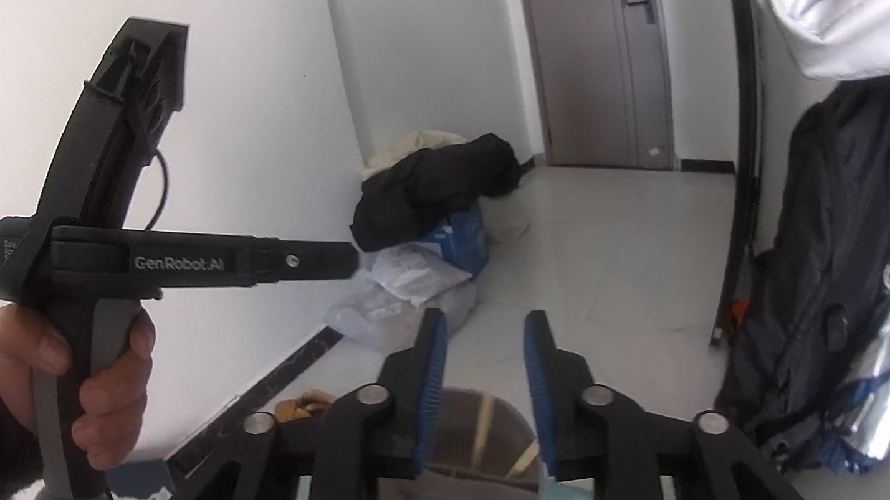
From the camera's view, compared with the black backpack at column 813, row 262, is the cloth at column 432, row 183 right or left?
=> left
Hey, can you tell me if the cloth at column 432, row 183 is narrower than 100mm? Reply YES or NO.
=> NO
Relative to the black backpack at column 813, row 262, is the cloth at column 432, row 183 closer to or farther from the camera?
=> farther
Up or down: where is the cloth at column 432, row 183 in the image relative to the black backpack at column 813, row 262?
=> up
